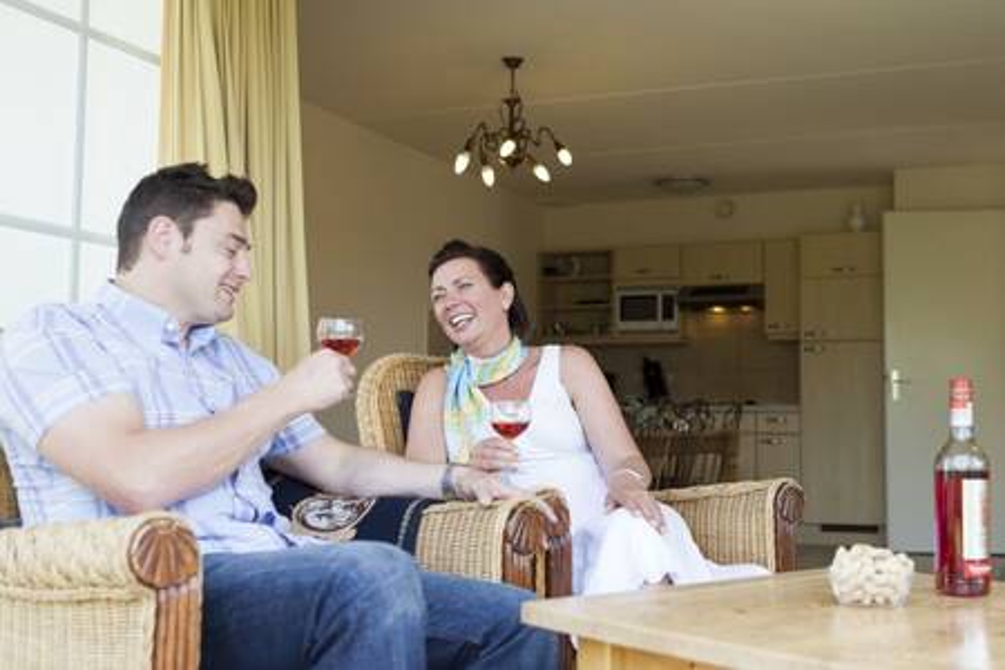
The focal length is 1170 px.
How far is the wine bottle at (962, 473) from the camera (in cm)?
165.4
